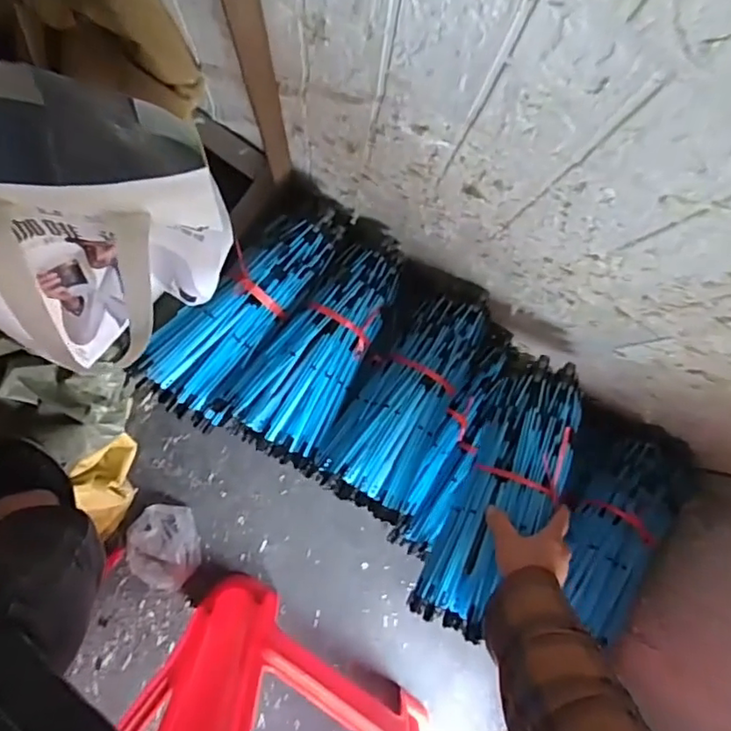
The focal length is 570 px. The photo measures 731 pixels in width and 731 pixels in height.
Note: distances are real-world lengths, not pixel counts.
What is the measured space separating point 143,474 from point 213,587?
20.0 cm

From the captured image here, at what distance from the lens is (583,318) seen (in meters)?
0.62

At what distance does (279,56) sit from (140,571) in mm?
723

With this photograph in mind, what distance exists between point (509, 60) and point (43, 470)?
0.70 metres

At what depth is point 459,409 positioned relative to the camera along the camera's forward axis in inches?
32.36

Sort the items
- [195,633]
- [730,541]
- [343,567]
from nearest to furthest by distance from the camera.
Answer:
[730,541] < [195,633] < [343,567]

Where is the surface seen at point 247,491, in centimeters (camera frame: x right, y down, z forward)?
(-17.7, 19.1, 89.2)

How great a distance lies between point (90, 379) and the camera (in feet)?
2.33

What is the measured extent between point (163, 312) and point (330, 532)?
411mm

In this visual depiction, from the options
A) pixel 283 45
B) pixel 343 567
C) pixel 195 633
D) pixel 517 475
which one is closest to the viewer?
pixel 283 45

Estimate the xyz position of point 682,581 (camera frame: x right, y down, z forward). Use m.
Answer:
(0.422, 0.287, 0.748)

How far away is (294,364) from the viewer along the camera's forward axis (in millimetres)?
713

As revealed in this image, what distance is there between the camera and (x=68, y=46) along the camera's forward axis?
1.877 ft

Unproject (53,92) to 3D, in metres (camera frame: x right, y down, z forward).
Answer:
(-0.244, -0.215, 0.460)

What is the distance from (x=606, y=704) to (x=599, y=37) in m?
0.40

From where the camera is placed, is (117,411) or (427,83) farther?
(117,411)

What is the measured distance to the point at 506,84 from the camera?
1.196 ft

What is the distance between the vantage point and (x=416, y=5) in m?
0.35

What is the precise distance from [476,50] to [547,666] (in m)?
0.43

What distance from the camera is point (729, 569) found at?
686 millimetres

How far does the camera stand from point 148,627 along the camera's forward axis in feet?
2.86

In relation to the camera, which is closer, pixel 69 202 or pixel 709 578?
pixel 69 202

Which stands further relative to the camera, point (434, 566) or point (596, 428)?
point (596, 428)
